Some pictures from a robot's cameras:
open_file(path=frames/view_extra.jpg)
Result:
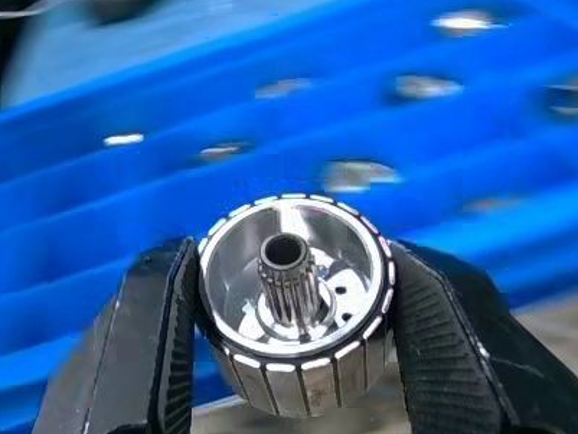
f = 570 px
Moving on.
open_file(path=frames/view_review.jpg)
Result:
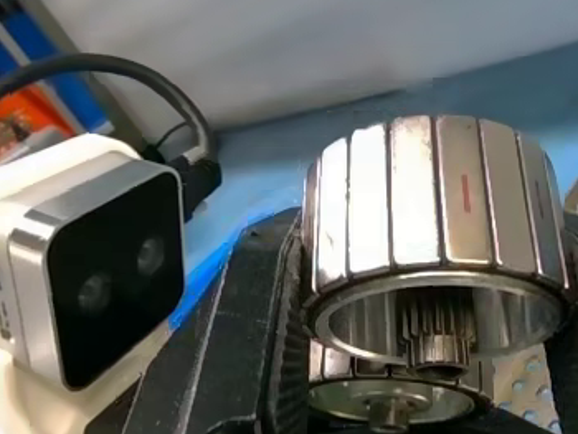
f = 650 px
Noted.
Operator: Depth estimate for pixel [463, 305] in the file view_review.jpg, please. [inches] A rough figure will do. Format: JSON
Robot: {"answer_in": 4}
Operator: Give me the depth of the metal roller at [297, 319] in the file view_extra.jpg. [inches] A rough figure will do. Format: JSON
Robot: {"answer_in": 4}
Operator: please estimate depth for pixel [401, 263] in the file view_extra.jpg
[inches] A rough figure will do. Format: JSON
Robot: {"answer_in": 4}
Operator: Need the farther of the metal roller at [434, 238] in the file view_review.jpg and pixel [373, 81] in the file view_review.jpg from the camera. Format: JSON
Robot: {"answer": "pixel [373, 81] in the file view_review.jpg"}
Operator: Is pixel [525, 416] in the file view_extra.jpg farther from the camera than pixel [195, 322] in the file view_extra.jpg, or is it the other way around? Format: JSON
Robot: {"answer": "pixel [195, 322] in the file view_extra.jpg"}
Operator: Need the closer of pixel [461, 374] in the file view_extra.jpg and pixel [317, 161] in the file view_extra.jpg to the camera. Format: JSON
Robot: {"answer": "pixel [461, 374] in the file view_extra.jpg"}
